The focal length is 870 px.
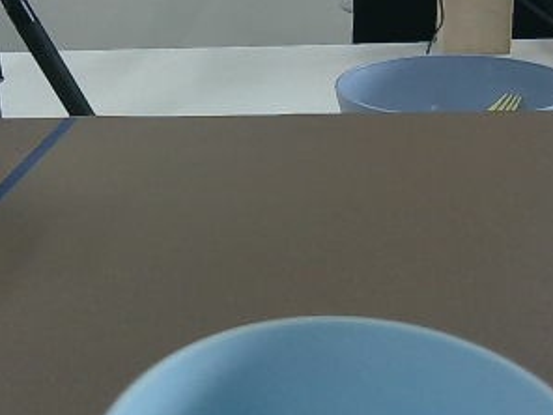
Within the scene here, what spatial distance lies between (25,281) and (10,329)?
44 millimetres

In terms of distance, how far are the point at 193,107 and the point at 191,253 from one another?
0.605m

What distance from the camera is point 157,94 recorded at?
1.075 metres

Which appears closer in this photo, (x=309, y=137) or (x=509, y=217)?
(x=509, y=217)

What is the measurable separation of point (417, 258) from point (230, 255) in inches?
3.55

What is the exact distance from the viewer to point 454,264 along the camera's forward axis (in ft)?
1.335

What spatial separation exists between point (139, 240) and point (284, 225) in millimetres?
76

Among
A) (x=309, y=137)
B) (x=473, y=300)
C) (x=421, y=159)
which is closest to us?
(x=473, y=300)

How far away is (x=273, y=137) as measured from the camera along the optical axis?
58.7cm

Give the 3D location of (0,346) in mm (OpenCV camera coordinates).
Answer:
(-113, 57, 357)

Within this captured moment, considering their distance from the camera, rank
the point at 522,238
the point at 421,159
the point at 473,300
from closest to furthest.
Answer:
the point at 473,300 → the point at 522,238 → the point at 421,159

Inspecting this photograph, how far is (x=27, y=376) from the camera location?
1.104 feet

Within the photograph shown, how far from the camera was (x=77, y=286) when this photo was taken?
402 mm

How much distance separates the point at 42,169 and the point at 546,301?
321mm

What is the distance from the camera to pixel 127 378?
0.333 m

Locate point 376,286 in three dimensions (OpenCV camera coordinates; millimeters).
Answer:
(45, 35, 391)

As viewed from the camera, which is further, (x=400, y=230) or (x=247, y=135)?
(x=247, y=135)

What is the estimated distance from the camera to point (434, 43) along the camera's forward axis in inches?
47.93

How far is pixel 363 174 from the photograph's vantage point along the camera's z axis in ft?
1.693

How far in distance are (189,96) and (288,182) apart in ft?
1.882

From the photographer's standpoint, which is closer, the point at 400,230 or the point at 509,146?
the point at 400,230

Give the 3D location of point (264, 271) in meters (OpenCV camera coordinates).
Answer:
(-0.006, 0.030, 0.409)

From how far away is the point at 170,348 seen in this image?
1.151 ft
